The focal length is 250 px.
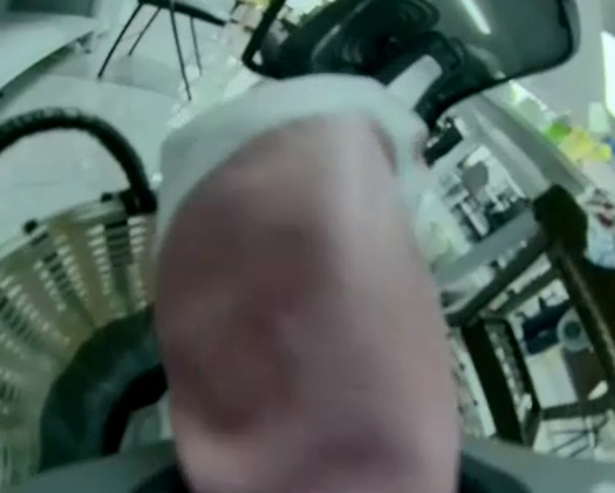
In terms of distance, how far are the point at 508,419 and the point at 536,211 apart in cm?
45.1

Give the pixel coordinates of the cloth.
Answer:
(297, 375)

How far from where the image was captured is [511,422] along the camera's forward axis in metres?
0.357

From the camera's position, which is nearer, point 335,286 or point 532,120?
point 335,286

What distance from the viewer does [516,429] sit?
1.127 ft

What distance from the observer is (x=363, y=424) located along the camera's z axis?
0.158 feet

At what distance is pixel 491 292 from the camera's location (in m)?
0.439

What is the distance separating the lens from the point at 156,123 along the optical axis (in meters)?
0.865

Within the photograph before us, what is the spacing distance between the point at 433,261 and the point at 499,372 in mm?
905

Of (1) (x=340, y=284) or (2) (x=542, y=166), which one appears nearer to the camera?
(1) (x=340, y=284)

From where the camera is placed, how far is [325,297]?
5.7 cm

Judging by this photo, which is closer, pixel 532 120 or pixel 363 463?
pixel 363 463

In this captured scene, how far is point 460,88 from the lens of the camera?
21.91 inches

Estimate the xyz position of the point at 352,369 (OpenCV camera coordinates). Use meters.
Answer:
(0.010, 0.028, 0.052)

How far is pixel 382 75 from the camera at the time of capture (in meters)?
0.471

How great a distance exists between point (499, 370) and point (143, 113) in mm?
1391

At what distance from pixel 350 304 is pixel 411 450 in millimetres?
41

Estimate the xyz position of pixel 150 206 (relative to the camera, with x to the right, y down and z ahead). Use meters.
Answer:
(-0.091, -0.026, 0.138)
